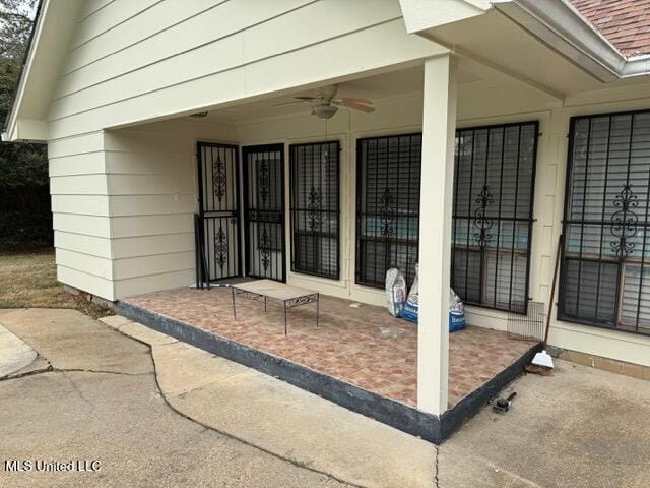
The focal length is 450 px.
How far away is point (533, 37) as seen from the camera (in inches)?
86.1

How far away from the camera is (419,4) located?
2.08 m

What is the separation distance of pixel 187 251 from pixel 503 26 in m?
5.11

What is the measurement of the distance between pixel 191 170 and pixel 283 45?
348 cm

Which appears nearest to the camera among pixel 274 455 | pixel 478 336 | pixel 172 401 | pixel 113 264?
pixel 274 455

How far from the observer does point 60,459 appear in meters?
2.60

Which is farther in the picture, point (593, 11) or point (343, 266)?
point (343, 266)

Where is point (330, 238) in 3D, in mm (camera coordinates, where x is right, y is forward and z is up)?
(71, 5684, 71)

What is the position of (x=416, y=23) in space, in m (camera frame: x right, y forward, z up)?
(0.43, 2.10, 1.04)

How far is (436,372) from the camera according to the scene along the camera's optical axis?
2623mm

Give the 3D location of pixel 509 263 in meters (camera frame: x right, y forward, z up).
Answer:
(1.75, 4.25, -0.19)

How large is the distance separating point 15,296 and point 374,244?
5.39m

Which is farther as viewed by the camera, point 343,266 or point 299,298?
point 343,266

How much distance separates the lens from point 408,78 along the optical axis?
13.1 ft

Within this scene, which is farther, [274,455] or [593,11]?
[593,11]

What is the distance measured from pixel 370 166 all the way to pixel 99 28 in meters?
3.57

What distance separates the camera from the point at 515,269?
4.21 m

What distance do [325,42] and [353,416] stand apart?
8.16 ft

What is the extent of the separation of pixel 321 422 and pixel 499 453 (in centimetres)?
111

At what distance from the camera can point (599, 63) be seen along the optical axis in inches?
107

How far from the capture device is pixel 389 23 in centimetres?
255

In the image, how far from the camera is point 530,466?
8.21ft

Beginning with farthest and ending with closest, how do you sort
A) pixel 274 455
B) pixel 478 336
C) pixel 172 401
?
pixel 478 336 > pixel 172 401 > pixel 274 455
